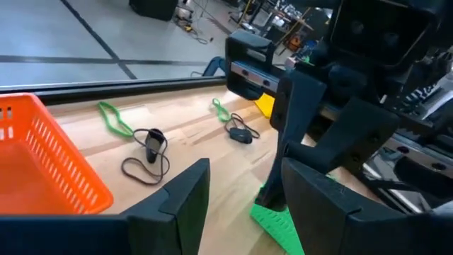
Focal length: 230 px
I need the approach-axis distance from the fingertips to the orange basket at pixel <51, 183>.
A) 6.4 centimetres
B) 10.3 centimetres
B)
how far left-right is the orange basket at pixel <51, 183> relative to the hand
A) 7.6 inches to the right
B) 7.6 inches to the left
B)
